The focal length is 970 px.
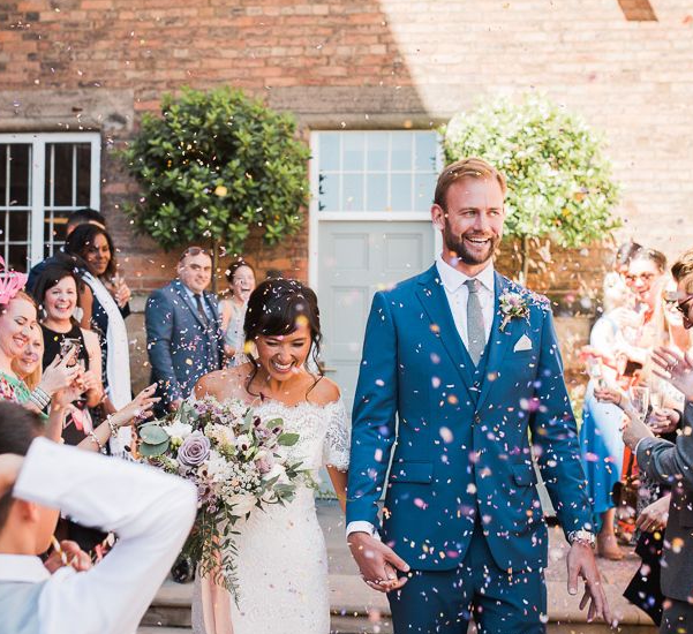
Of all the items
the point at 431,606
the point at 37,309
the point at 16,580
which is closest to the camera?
the point at 16,580

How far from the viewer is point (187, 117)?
7.57 meters

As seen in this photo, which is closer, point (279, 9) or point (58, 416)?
point (58, 416)

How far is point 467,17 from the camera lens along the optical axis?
8145 millimetres

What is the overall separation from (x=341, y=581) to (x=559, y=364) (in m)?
2.56

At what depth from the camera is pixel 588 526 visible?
290cm

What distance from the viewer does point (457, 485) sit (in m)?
2.86

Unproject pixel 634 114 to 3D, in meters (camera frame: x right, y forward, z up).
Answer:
(2.39, 8.02, 1.68)

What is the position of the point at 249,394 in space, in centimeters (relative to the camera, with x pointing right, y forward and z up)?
(-36, 363, -29)

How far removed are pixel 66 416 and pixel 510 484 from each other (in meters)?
2.20

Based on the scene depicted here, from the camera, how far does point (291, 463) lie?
3373mm

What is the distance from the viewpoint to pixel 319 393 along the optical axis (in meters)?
3.68

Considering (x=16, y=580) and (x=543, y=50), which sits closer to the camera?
(x=16, y=580)

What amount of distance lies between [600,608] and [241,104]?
5.71 m

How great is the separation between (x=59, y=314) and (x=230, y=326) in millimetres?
2171

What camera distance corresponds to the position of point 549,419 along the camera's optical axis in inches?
118

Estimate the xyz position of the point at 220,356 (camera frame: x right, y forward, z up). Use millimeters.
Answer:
(-832, 6405, -264)

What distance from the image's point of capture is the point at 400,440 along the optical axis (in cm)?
295

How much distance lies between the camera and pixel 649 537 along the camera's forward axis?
343 cm

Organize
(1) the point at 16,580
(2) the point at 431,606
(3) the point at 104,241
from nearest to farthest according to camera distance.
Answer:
(1) the point at 16,580 < (2) the point at 431,606 < (3) the point at 104,241

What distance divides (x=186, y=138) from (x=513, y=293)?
16.2 feet

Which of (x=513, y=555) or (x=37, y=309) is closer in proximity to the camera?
(x=513, y=555)

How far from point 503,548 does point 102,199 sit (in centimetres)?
643
